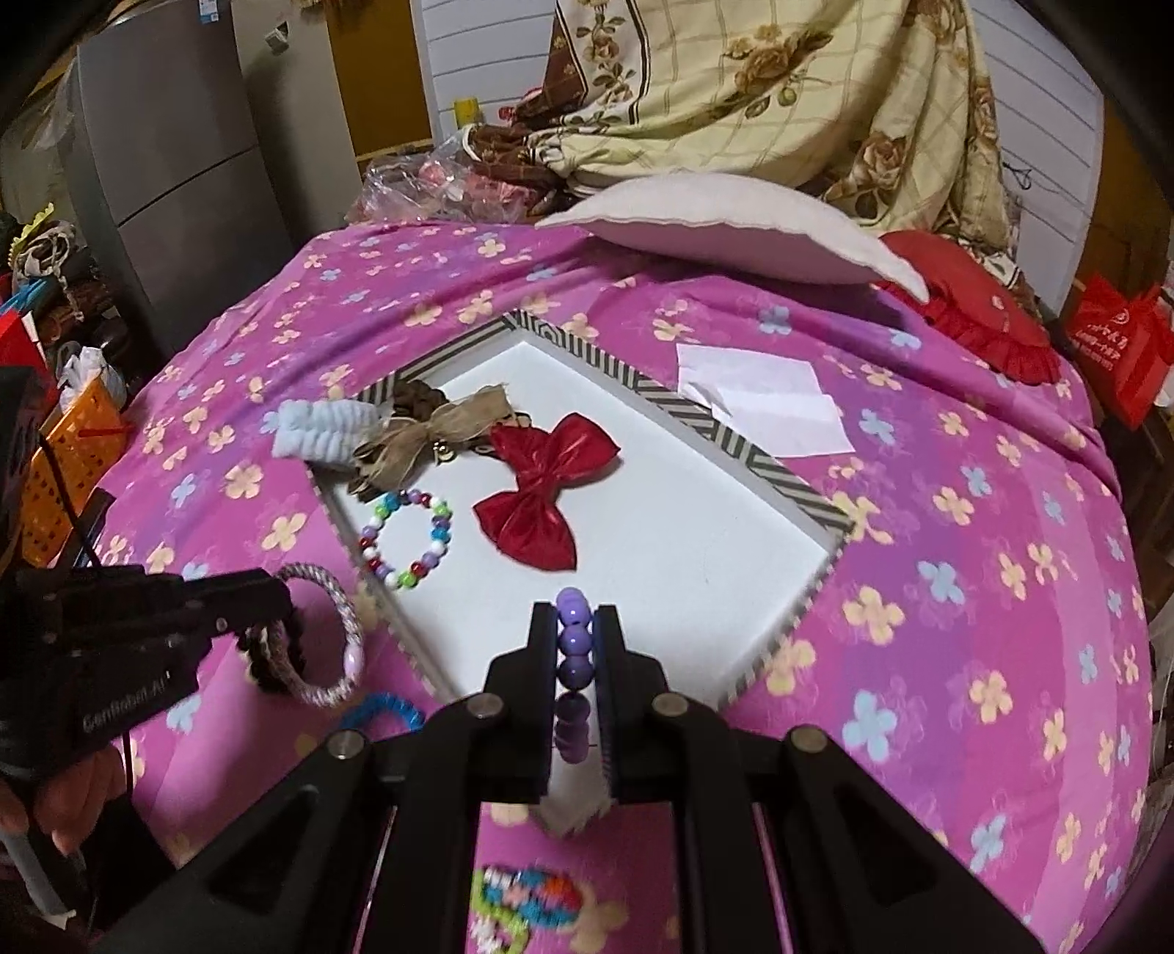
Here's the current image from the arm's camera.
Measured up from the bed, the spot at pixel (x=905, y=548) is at 0.0 centimeters.
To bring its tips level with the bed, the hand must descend 10.9 centimeters.
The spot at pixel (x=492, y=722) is 15.6 centimeters above the bed.
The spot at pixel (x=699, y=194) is 11.1 centimeters above the bed.
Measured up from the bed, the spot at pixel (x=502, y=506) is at 2.4 centimeters.
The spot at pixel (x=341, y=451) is 3.7 centimeters above the bed.
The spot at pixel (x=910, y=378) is 0.0 centimeters above the bed.
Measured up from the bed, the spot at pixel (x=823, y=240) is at 9.9 centimeters.
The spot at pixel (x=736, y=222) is 9.8 centimeters above the bed.
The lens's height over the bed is 23.4 centimeters.
